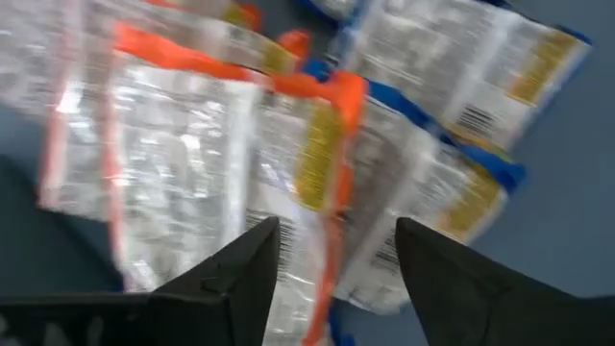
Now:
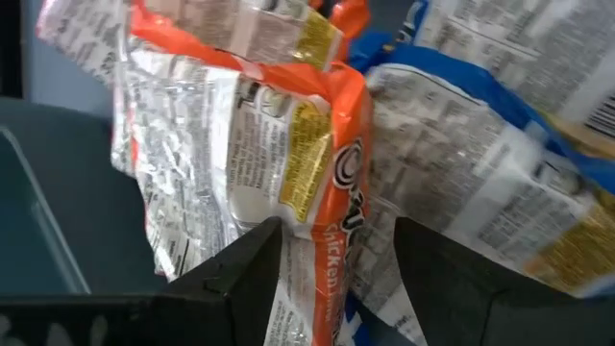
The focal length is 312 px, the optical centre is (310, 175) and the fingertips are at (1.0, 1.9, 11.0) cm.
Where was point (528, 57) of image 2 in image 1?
[417, 82]
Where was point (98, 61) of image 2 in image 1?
[20, 92]
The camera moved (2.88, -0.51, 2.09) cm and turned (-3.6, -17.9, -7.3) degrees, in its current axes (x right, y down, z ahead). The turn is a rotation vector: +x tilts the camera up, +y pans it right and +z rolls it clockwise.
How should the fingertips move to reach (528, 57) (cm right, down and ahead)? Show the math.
Same point in image 1: (417, 82)
Lens distortion: small
Without the rotation = (417, 82) rotated by (3.6, 17.9, 7.3) degrees = (564, 65)
Disparity in x = 564 - 528 = 36 px
Pixels from centre = 564 - 310 = 254 px
Depth = (focal length * move right - pixels from centre * move ahead) / disparity = (312 * 2.88 - 254 * 2.09) / 36 = (898.56 - 530.86) / 36 = 367.7 / 36 = 10.2 cm
Right of the camera ≈ 7.3 cm
Down from the camera ≈ -3.9 cm
Offset = (right, down, depth) - fingertips = (7.3, -3.9, 10.2) - (1.0, 1.9, 11.0) = (6.3, -5.8, -0.8) cm
Between the fingers? no
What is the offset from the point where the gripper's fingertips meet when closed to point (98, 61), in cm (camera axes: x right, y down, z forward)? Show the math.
Same point in image 1: (20, 92)
Lens distortion: small
Without the rotation = (20, 92) rotated by (3.6, 17.9, 7.3) degrees = (172, 64)
Disparity in x = 172 - 98 = 74 px
Pixels from centre = 172 - 310 = -138 px
Depth = (focal length * move right - pixels from centre * move ahead) / disparity = (312 * 2.88 - (-138) * 2.09) / 74 = (898.56 - (-288.42)) / 74 = 1186.98 / 74 = 16.0 cm
Right of the camera ≈ -11.0 cm
Down from the camera ≈ -6.0 cm
Offset = (right, down, depth) - fingertips = (-11.0, -6.0, 16.0) - (1.0, 1.9, 11.0) = (-12.0, -7.9, 5.0) cm
Between the fingers? no
